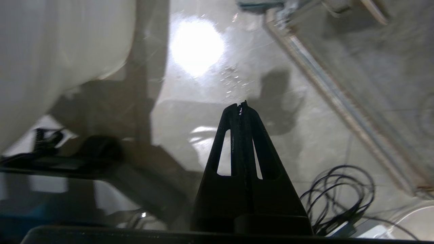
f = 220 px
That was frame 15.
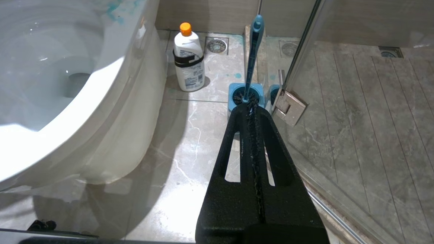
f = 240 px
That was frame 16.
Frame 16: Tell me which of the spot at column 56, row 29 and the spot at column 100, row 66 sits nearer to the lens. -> the spot at column 100, row 66
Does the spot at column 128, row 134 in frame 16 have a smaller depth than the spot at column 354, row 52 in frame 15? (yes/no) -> no
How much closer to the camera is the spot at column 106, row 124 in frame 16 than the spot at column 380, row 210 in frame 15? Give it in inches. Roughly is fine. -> 6 inches
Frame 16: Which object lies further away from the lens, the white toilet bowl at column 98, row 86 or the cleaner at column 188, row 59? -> the cleaner
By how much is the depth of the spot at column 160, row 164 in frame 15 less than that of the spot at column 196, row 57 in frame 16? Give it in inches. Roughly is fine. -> 4 inches
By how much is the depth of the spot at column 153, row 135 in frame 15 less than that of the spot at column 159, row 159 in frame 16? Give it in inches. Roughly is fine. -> 6 inches
